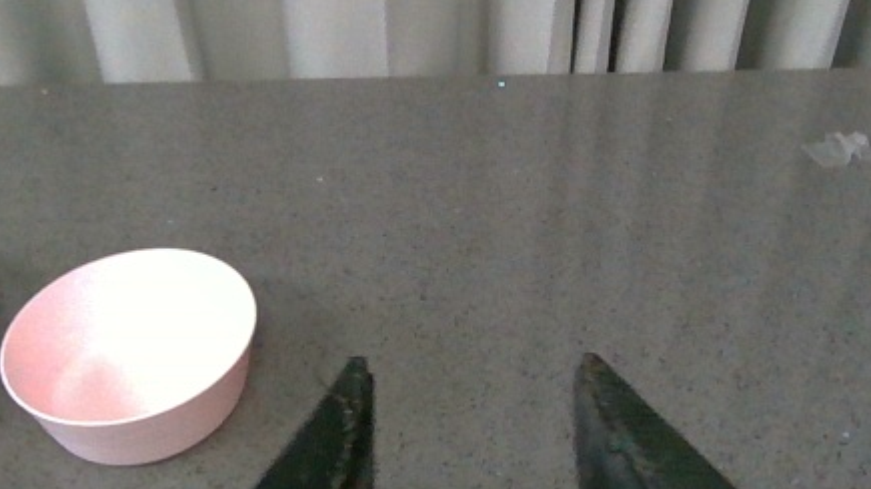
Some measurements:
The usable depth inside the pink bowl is 1.6 inches.
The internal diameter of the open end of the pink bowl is 4.5 inches.
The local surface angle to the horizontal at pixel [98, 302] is 65 deg.
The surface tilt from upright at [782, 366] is 90 deg.
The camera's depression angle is 36 deg.
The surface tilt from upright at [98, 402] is 87 deg.
